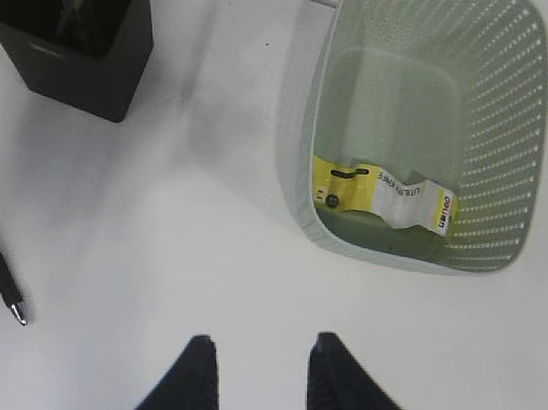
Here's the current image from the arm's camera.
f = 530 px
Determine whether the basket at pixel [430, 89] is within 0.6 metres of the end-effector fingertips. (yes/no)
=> Yes
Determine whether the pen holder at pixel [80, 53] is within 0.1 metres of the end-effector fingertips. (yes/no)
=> No
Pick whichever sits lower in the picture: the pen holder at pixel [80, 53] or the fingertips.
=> The fingertips
